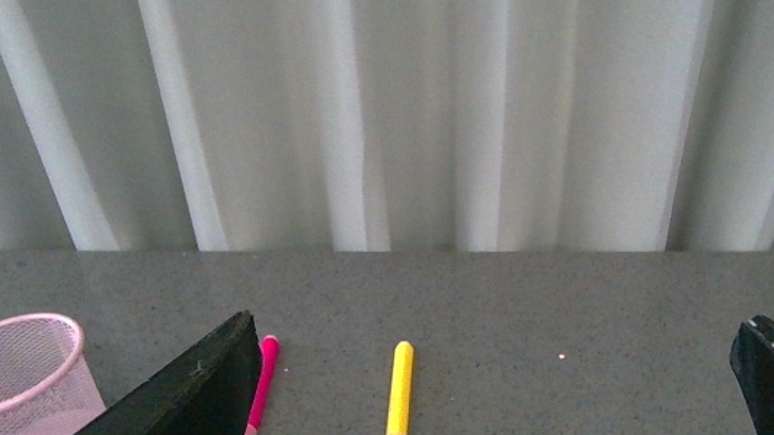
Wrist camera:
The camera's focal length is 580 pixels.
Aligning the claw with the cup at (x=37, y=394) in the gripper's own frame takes twenty-four centimetres to the left and twenty centimetres down.
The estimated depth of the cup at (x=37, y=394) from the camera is thirty-four centimetres.
